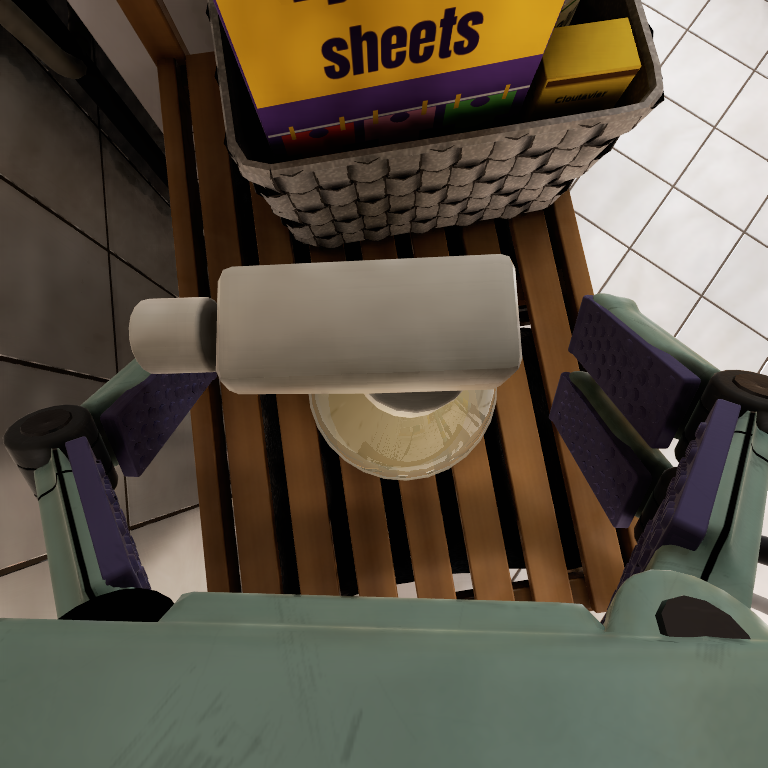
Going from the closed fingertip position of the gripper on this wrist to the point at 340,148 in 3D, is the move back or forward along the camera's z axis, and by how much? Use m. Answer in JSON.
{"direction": "forward", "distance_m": 0.104}

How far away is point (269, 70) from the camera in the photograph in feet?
0.588

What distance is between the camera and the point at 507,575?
29.3 centimetres

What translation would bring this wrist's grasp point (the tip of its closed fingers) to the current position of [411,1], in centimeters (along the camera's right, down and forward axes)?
(1.0, -14.3, 3.3)

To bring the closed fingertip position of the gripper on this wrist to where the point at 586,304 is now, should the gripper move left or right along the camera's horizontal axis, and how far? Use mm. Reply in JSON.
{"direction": "right", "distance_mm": 57}

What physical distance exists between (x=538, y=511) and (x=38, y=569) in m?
0.483

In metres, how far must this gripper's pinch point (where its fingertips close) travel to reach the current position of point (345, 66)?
0.146

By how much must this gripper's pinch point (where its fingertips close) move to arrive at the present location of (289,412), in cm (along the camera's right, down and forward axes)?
(-7.1, 2.8, 17.9)

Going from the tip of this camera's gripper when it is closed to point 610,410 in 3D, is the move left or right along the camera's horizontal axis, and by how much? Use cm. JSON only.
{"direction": "right", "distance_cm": 6.2}

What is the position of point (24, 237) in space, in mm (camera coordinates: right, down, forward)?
(-404, -165, 468)

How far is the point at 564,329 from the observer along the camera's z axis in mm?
317

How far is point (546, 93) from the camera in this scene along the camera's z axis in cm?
21.8

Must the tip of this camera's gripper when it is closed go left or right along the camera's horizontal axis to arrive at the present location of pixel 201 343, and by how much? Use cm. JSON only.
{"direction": "left", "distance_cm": 3.7}

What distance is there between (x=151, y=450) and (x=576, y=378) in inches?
4.78

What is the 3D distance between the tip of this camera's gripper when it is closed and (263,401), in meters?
0.305

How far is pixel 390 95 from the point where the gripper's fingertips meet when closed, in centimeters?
15.5

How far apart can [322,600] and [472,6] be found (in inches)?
8.75

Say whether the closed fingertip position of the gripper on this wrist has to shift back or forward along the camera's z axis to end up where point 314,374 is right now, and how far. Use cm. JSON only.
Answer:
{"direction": "back", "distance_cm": 5.2}

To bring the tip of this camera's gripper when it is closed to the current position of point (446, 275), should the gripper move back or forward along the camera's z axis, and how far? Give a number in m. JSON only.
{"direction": "back", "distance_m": 0.051}

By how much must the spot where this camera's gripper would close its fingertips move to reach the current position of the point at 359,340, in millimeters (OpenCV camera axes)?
(-6, -1, -52)
